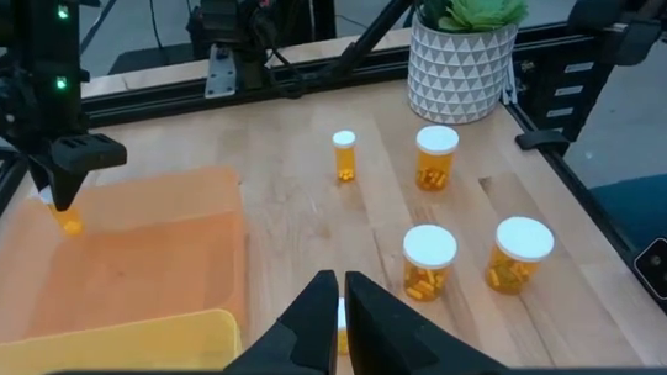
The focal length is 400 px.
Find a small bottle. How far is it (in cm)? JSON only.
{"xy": [344, 137], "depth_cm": 47.0}
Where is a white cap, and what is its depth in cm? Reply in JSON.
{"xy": [429, 241], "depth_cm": 34.6}
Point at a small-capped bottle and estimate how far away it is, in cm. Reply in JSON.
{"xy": [70, 222], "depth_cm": 47.3}
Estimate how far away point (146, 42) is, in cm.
295.1
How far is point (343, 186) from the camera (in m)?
0.497
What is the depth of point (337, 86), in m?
0.647
